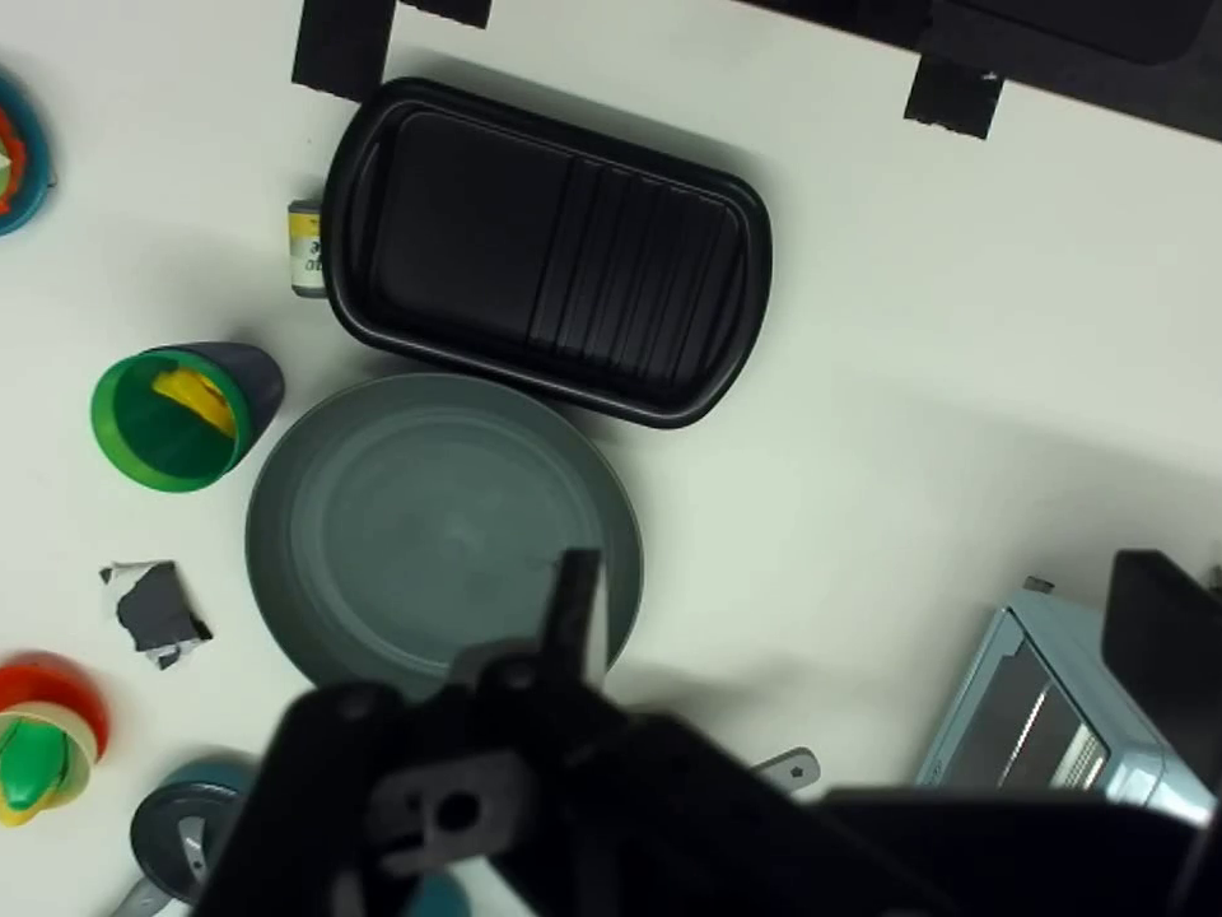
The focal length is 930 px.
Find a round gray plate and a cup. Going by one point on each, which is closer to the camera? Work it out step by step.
Round gray plate: at (452, 522), depth ≈ 62.1 cm
Cup: at (149, 438), depth ≈ 53.1 cm
Depths: 53.1 < 62.1
Closer to the camera: cup
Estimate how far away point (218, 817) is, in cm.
65.7
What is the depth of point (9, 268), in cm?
56.8
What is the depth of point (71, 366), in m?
0.588
